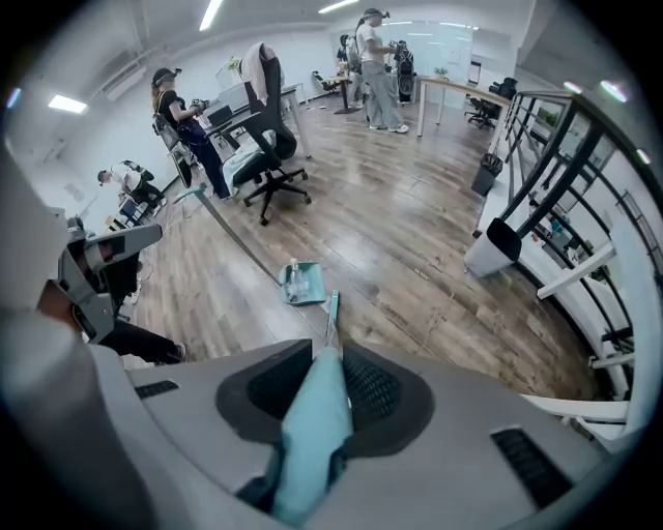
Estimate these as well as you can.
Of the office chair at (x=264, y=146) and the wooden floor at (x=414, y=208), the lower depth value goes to the office chair.
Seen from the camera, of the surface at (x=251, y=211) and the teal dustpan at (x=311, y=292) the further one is the surface at (x=251, y=211).
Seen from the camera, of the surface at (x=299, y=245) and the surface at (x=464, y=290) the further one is the surface at (x=299, y=245).
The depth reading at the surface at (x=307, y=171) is 1460mm.
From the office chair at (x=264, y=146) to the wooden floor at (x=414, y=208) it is 1070mm.
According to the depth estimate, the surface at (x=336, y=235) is 1016mm from the camera.
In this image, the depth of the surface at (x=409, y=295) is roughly 760mm.
